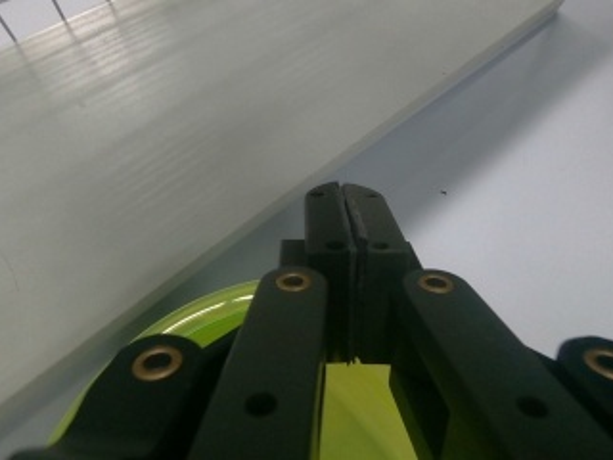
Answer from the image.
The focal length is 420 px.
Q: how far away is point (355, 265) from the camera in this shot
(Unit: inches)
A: about 3.5 inches
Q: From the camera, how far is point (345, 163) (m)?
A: about 0.195 meters
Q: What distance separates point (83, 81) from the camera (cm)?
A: about 19.2 centimeters
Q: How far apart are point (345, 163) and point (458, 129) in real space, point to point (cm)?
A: about 6.3 centimeters
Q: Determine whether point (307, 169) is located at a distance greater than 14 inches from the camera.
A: no
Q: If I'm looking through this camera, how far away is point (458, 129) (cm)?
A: about 20.8 centimeters
